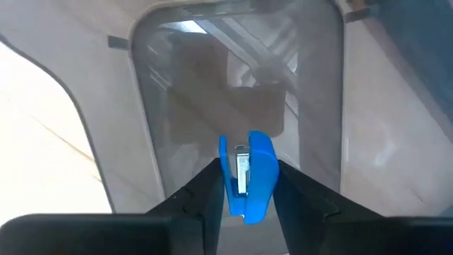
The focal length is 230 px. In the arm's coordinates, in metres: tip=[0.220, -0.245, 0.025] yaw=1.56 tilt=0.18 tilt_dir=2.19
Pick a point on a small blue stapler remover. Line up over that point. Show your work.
Small blue stapler remover: at (249, 188)
Spot straight below the gripper: (249, 167)
Error right in the picture: about -0.004 m
Error up in the picture: about -0.002 m
Picture right, in the arm's axes = (cos(yaw), sin(yaw)) = (cos(1.56), sin(1.56)) = (0.011, 1.000)
Picture up, in the arm's axes = (-sin(yaw), cos(yaw)) = (-1.000, 0.011)
Move = error right * picture right + error up * picture up = -0.004 * (0.011, 1.000) + (-0.002) * (-1.000, 0.011) = (0.002, -0.004) m
New position = tip + move = (0.220, -0.245) + (0.002, -0.004) = (0.222, -0.249) m
Distance to move = sqrt(0.002^2 + (-0.004)^2) = 0.004 m
Lined up to begin with (within 0.02 m)? 0.004 < 0.02, so yes
